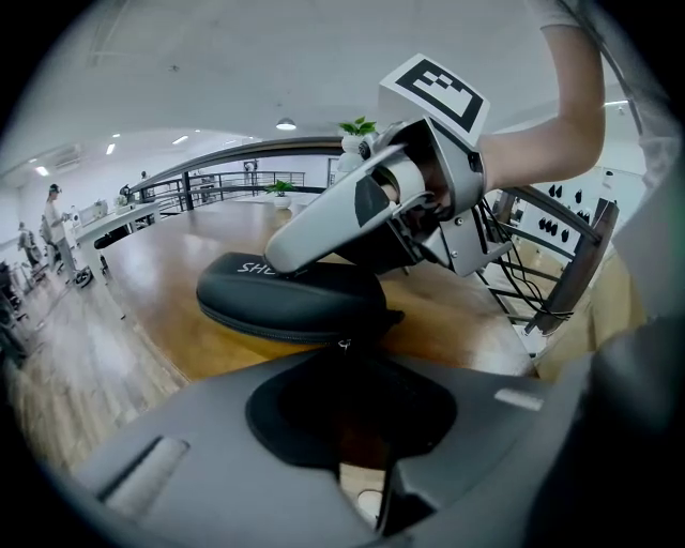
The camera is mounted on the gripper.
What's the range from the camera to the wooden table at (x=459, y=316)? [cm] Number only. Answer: 15.9
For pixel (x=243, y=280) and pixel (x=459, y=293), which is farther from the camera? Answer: pixel (x=459, y=293)
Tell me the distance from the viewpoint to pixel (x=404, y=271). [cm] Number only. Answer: 23.2
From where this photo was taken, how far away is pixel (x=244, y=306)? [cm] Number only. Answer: 9.3
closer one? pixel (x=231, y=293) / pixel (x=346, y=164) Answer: pixel (x=231, y=293)
